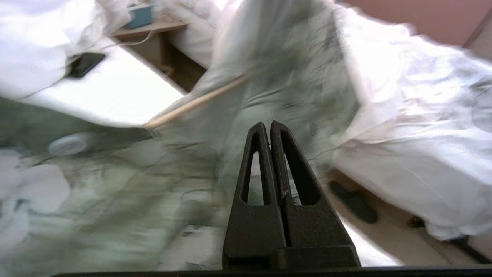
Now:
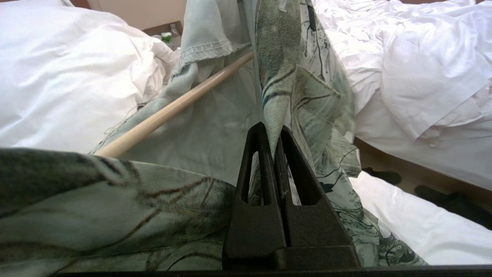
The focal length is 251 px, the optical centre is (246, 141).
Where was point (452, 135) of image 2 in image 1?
[363, 149]
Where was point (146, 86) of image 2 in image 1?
[81, 36]
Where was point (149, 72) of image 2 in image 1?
[87, 21]
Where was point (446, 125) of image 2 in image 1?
[361, 141]
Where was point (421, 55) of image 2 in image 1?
[358, 75]
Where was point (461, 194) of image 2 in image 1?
[359, 194]
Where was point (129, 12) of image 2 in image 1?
out of view
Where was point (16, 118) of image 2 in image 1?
out of view
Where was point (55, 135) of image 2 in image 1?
out of view
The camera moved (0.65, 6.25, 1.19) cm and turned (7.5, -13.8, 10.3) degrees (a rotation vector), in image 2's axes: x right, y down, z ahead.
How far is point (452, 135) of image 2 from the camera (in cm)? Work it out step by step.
In image 1: (363, 149)
Lens distortion: small
Corrected for the turn = (363, 149) rotated by (-7.5, 13.8, -10.3) degrees = (452, 155)
Shift in y = 155 − 135 = 20 px
Pixels from centre = 155 − 141 = 14 px
Depth = (focal length × move down − pixels from centre × move ahead) ÷ shift = (251 × 6.25 − 14 × 1.19) ÷ 20 = (1568.75 − 16.66) ÷ 20 = 1552.09 ÷ 20 = 77.6 cm
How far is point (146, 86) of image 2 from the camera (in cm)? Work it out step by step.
In image 1: (81, 36)
Lens distortion: small
Corrected for the turn = (81, 36) rotated by (-7.5, 13.8, -10.3) degrees = (150, 104)
Shift in y = 104 − 86 = 18 px
Pixels from centre = 104 − 141 = -37 px
Depth = (focal length × move down − pixels from centre × move ahead) ÷ shift = (251 × 6.25 − (-37) × 1.19) ÷ 18 = (1568.75 − (-44.03)) ÷ 18 = 1612.78 ÷ 18 = 89.6 cm
